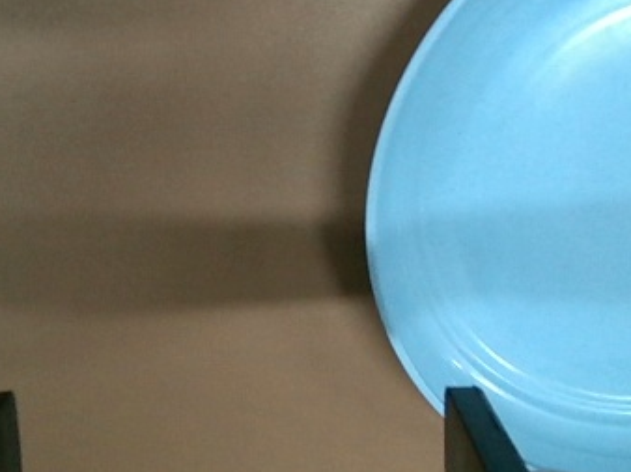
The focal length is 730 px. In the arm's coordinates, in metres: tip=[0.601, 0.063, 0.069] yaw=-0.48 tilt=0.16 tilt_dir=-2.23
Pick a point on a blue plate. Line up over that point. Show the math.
Blue plate: pixel (622, 193)
Spot straight below the gripper: (251, 256)
Gap right in the image: about 0.116 m
Gap up in the image: about 0.023 m
Image right, in the arm's axes = (cos(yaw), sin(yaw)) = (cos(-0.48), sin(-0.48)) = (0.887, -0.462)
Image up, in the arm's axes = (-sin(yaw), cos(yaw)) = (0.462, 0.887)
Move = gap right * image right + gap up * image up = 0.116 * (0.887, -0.462) + 0.023 * (0.462, 0.887) = (0.114, -0.033) m
New position = tip + move = (0.601, 0.063) + (0.114, -0.033) = (0.715, 0.030) m
Length of the move = sqrt(0.114^2 + (-0.033)^2) = 0.119 m
Lined up before the move (within 0.02 m)? 0.119 >= 0.02, so no
